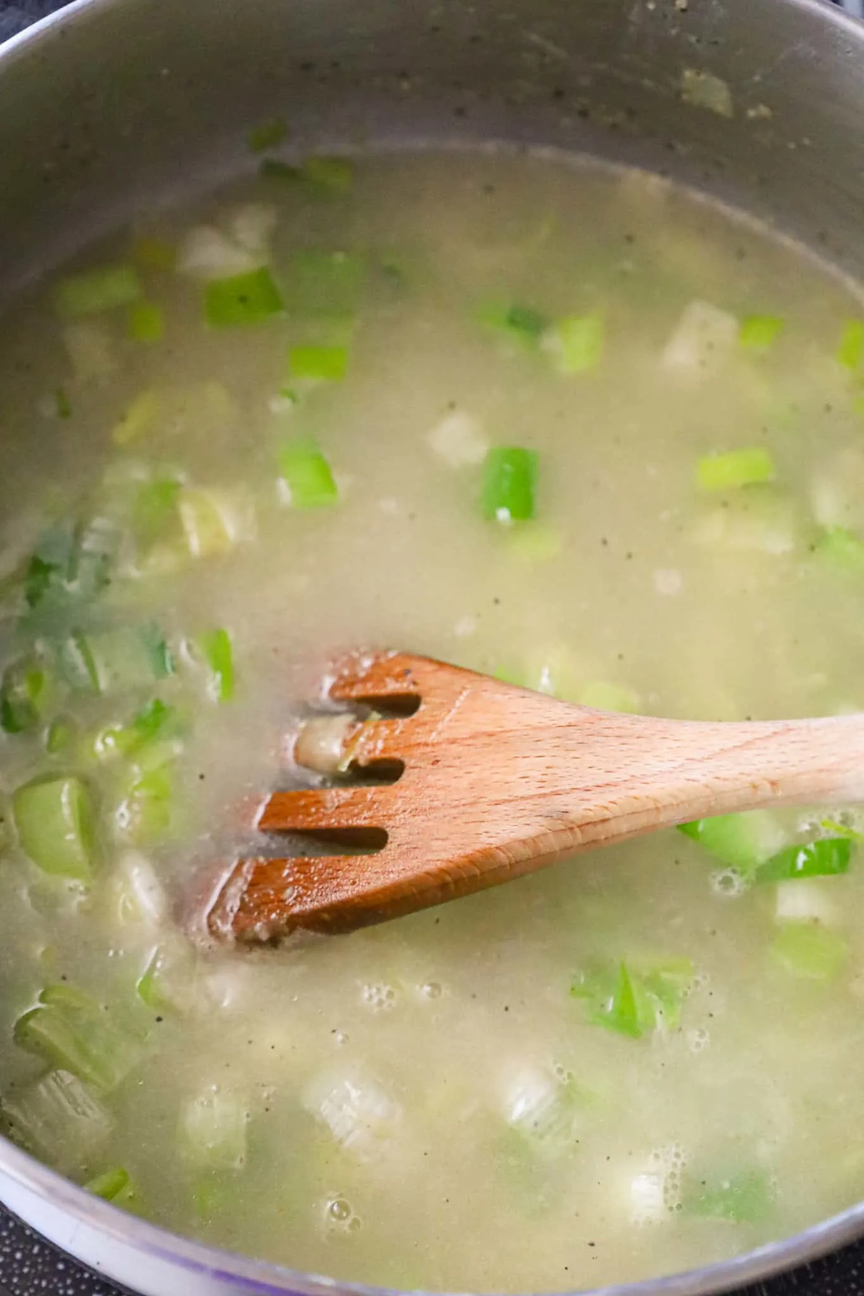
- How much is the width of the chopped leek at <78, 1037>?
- ~0.015 m.
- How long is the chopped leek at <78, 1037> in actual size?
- ~0.023 m.
